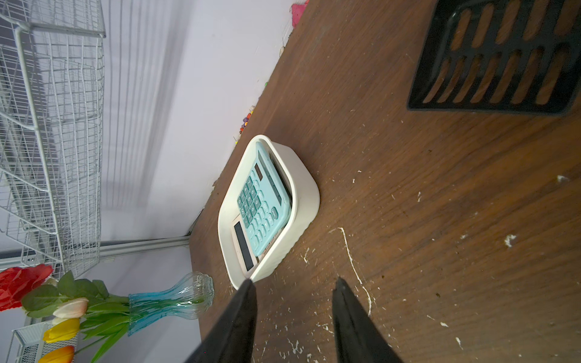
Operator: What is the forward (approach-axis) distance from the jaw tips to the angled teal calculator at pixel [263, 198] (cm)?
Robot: Roughly 21.1 centimetres.
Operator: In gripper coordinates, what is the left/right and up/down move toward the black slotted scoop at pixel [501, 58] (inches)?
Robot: It's 6.8 inches right and 3.7 inches up in the gripper's frame.
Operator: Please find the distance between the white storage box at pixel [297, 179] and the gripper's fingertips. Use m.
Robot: My estimate: 0.185 metres.
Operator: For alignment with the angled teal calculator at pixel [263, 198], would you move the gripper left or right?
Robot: Left, that's it.
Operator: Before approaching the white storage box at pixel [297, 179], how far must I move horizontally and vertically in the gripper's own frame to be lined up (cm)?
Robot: The in-plane displacement from the gripper axis to the white storage box at pixel [297, 179] amounts to 0.6 centimetres right and 3.8 centimetres down.
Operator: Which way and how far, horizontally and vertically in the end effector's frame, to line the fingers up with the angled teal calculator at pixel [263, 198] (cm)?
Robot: Shift 4.7 centimetres left and 8.5 centimetres down.
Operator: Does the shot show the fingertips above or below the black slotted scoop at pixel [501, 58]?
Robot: In the shot, the fingertips are below the black slotted scoop at pixel [501, 58].
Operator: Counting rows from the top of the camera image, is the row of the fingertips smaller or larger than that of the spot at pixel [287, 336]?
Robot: The row number is smaller for the fingertips.
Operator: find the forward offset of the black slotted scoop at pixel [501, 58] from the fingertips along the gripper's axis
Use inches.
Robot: 5.1 inches forward.
